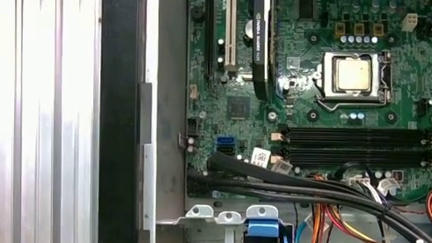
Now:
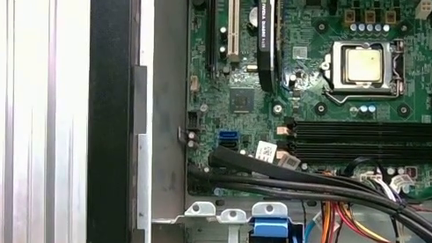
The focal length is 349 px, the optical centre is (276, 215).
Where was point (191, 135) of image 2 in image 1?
[190, 140]
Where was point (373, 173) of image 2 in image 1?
[362, 176]
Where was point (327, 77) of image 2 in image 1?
[319, 85]
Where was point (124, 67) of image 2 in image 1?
[131, 85]
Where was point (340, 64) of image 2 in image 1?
[331, 74]
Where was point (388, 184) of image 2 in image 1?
[375, 187]
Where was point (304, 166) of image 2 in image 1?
[297, 170]
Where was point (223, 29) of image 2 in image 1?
[220, 41]
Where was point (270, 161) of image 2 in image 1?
[264, 166]
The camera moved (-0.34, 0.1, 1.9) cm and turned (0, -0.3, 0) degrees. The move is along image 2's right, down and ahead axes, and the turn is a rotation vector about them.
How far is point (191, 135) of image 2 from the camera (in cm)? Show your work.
In image 1: (190, 140)
Lens distortion: small
Corrected for the turn = (190, 140) rotated by (0, 0.3, 0) degrees = (192, 140)
Shift in y = 140 − 135 = 5 px, too small to triangulate
Depth ≈ 30.5 cm
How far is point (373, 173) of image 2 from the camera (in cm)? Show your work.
In image 1: (362, 176)
Lens distortion: small
Corrected for the turn = (362, 176) rotated by (0, 0.3, 0) degrees = (364, 176)
Shift in x = 364 − 373 = -9 px, too small to triangulate
Depth ≈ 29.6 cm
